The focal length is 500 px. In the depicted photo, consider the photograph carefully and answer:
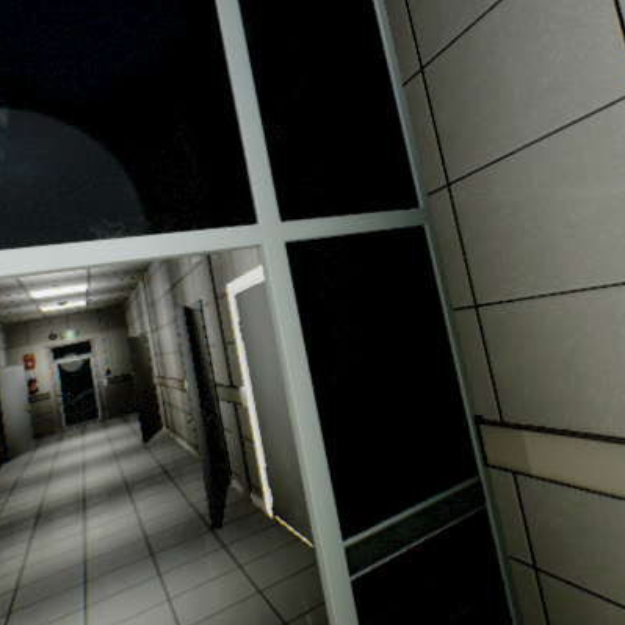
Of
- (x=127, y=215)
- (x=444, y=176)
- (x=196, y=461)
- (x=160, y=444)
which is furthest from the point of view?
(x=160, y=444)

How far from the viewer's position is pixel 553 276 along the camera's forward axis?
1.50 meters

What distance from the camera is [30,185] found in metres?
1.52

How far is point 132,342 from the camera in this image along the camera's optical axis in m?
10.6

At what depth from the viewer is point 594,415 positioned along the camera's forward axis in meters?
1.48

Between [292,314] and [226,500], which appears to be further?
[226,500]

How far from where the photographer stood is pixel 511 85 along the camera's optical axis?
4.89 ft

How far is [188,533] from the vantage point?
16.9 ft

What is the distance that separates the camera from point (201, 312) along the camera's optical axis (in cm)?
635

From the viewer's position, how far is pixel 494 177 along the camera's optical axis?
1645 mm

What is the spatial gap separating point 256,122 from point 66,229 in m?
0.69

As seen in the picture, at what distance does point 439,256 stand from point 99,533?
5.28 metres

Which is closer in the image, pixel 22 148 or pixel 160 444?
pixel 22 148

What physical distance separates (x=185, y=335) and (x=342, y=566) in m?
3.56

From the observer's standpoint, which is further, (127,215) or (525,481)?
(525,481)

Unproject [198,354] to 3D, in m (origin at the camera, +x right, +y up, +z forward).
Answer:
(-1.13, -0.39, 5.49)

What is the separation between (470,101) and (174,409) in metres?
9.13

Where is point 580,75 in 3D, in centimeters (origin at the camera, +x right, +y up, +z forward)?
(76, 67, 126)

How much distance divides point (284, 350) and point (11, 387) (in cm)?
1322

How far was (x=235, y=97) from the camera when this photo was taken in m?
1.74

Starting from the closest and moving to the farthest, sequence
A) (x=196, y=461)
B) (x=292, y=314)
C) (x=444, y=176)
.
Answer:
(x=292, y=314) < (x=444, y=176) < (x=196, y=461)

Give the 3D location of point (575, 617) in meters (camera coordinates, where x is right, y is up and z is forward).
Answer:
(0.91, -1.03, 1.74)

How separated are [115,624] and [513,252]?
12.1 feet
